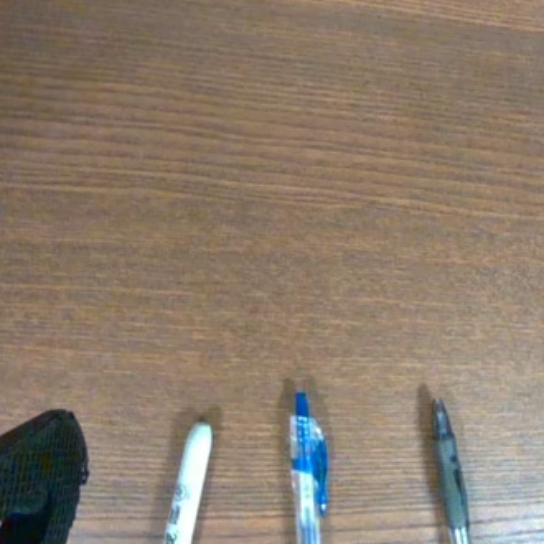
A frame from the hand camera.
To crop the blue pen near 307,436 out of this picture while leaving the white marker near 196,444 in, which edge, right or left, should the crop come from?
right
Does a push to the right in the image carry the white marker near 196,444 away from or toward the blue pen near 307,436?
toward
